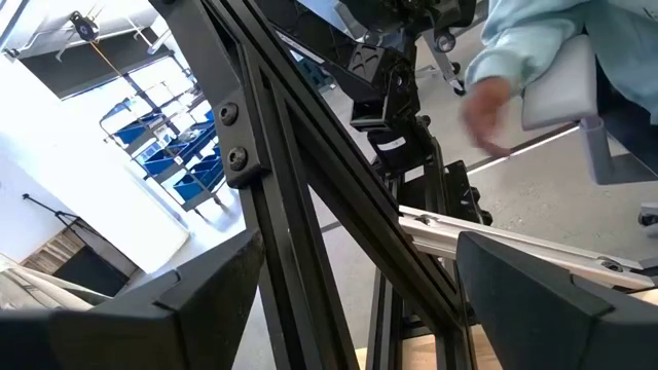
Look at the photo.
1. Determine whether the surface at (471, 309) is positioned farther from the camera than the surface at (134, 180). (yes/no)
No.
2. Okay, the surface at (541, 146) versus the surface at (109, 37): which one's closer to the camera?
Looks like the surface at (541, 146).
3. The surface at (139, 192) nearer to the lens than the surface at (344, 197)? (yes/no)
No.
